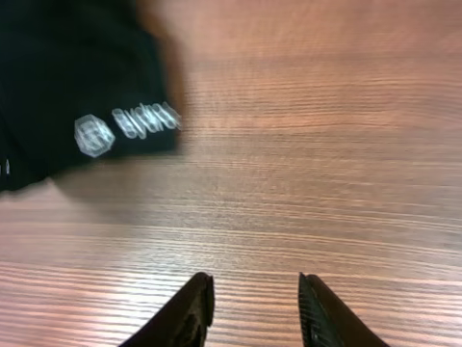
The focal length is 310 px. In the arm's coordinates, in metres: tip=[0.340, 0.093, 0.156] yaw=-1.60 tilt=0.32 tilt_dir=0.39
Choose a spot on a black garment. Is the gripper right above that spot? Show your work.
Black garment: at (59, 92)
Spot straight below the gripper: (284, 187)
Gap right in the picture ≈ -0.196 m
Gap up in the picture ≈ 0.079 m
Picture right, in the arm's axes = (cos(yaw), sin(yaw)) = (cos(-1.60), sin(-1.60)) = (-0.029, -1.000)
Picture up, in the arm's axes = (-sin(yaw), cos(yaw)) = (1.000, -0.029)
Move = gap right · picture right + gap up · picture up = -0.196 · (-0.029, -1.000) + 0.079 · (1.000, -0.029) = (0.085, 0.194) m
Goal = tip + move = (0.340, 0.093) + (0.085, 0.194) = (0.425, 0.287) m
Distance to move = √(0.085² + 0.194²) = 0.212 m
Lined up (within 0.02 m)? 0.212 ≥ 0.02, so no
